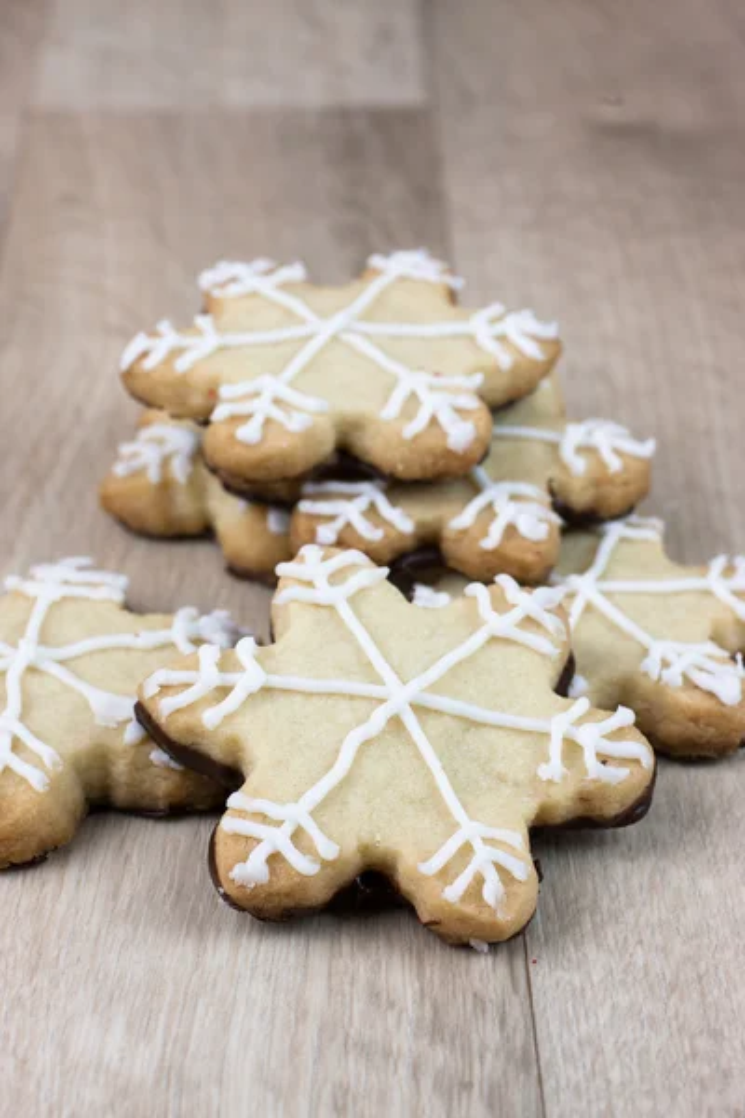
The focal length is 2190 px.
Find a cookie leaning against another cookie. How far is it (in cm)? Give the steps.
Pixel: (395, 748)
Edge pixels: (138, 714), (652, 777)
Apparent size = √((652 - 138)² + (777 - 714)²) = 518 px
True size ≈ 8.1 cm
Depth = focal length · true size / apparent size = 2190 · 8.1 / 518 = 34.2 cm
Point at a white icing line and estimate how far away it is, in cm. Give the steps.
Pixel: (399, 708)
Edge pixels: (146, 694), (645, 746)
Apparent size = √((645 - 146)² + (746 - 694)²) = 502 px
True size ≈ 8.0 cm
Depth = focal length · true size / apparent size = 2190 · 8.0 / 502 = 34.9 cm
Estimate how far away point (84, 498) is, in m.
0.434
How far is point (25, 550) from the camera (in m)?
0.419
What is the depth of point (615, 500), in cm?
39.8
